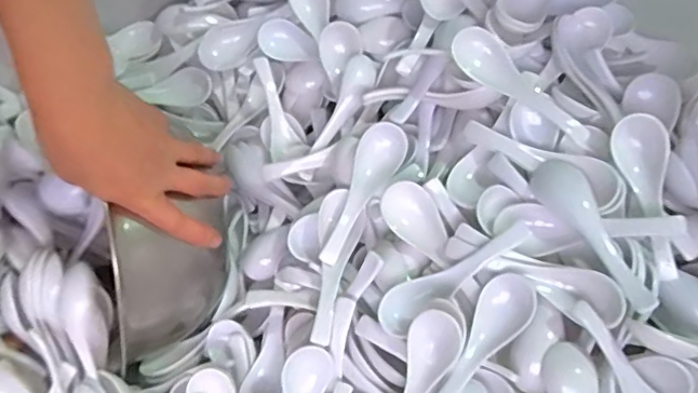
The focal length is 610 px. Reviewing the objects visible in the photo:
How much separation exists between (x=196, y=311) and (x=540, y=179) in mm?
291

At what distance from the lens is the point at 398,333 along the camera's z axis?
1.394ft

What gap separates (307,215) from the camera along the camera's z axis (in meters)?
0.487

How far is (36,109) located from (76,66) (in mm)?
37

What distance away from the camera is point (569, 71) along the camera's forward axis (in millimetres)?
481

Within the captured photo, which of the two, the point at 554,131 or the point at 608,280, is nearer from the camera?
the point at 608,280

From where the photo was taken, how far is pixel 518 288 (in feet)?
1.327

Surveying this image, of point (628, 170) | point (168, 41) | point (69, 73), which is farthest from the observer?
point (168, 41)

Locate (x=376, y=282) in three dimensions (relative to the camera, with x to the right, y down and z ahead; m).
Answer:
(0.021, 0.065, 0.462)

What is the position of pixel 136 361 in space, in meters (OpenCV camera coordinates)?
(-0.173, 0.134, 0.500)

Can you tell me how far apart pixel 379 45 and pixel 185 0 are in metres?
0.195

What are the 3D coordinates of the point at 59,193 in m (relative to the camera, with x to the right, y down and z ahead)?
(-0.220, -0.002, 0.468)

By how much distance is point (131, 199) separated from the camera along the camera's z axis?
40.7cm

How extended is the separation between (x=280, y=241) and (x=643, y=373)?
303mm

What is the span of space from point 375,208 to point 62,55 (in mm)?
240

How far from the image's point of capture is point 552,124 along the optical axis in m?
0.443

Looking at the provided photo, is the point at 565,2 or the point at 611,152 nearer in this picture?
the point at 611,152

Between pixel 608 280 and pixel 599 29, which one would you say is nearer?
pixel 608 280

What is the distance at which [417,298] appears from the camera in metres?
0.430

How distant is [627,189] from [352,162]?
0.658 ft

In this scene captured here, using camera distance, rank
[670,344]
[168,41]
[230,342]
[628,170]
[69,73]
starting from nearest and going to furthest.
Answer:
[69,73] < [670,344] < [628,170] < [230,342] < [168,41]

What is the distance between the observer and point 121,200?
1.331 ft

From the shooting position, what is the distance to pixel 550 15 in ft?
1.693
